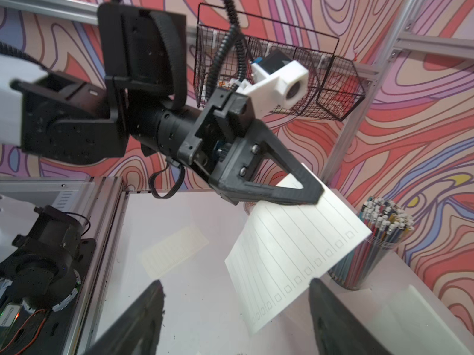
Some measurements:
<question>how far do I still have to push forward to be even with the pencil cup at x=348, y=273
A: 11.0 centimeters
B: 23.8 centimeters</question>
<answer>B: 23.8 centimeters</answer>
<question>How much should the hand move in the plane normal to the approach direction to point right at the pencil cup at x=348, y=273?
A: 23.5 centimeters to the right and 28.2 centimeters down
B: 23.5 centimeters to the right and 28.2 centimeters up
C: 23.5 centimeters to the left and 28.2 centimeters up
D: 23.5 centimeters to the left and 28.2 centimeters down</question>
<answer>A: 23.5 centimeters to the right and 28.2 centimeters down</answer>
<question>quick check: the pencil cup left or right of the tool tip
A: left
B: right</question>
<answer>B: right</answer>
